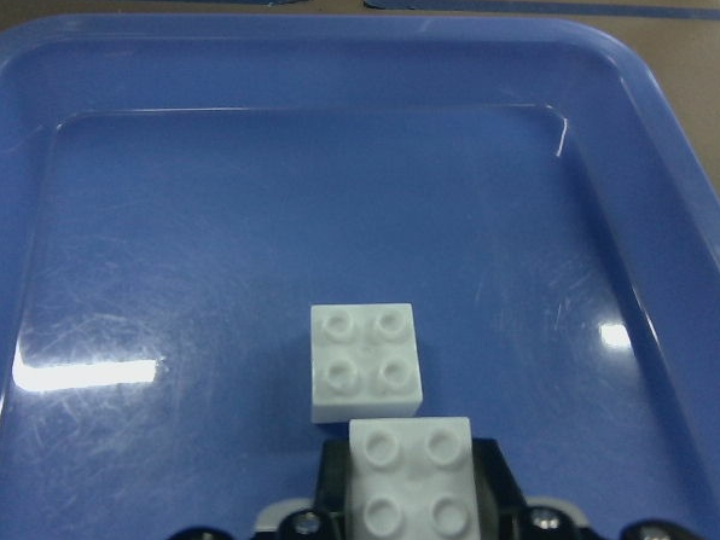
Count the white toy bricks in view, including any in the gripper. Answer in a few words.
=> Two white bricks
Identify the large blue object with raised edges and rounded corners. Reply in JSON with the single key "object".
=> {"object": "tray"}
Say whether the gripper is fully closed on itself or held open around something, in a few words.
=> Held open around something
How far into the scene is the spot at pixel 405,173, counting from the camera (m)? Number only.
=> 0.23
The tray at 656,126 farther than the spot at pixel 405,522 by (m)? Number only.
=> 0.08
